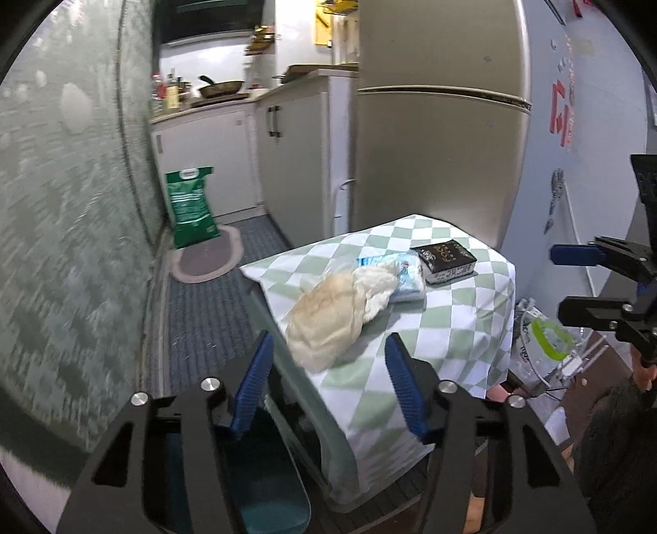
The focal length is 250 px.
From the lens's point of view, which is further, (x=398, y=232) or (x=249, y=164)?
(x=249, y=164)

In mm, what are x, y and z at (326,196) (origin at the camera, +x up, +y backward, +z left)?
(205, -662, 0)

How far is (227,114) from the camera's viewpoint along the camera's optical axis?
1.089 m

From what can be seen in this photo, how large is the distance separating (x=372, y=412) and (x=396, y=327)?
0.082 metres

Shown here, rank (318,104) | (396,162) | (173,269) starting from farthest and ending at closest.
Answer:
(173,269) → (318,104) → (396,162)

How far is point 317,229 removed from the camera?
77.2 centimetres

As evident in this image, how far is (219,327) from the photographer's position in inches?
31.35

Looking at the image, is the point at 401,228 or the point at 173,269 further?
the point at 173,269

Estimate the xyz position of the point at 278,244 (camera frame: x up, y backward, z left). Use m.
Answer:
(0.139, -1.239, 0.238)

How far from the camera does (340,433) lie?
0.503 ft

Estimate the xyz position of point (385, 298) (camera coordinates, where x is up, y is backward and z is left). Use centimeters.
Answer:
(-2.3, -21.2, -5.1)

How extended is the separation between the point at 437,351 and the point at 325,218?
57.0 centimetres

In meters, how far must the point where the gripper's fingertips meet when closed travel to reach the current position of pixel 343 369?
0.062

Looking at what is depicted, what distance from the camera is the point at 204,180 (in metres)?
1.210

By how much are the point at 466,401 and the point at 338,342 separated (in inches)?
4.85

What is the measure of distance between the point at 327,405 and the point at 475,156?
0.361 metres

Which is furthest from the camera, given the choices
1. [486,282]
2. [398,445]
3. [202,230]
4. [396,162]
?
[202,230]

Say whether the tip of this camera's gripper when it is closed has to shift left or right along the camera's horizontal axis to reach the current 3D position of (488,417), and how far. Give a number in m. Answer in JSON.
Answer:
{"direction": "right", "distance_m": 0.053}

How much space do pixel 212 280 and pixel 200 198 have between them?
519 millimetres

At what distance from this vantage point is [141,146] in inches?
35.11

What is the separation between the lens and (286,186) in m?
0.969

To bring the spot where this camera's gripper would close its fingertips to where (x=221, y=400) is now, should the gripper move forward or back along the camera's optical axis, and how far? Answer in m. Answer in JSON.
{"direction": "back", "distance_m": 0.062}

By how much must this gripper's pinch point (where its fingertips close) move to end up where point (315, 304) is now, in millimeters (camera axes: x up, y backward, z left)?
(9, -69, 8)

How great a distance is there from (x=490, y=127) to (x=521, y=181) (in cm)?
8.6

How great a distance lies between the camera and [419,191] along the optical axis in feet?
1.383

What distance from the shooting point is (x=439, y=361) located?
183mm

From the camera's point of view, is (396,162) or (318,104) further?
(318,104)
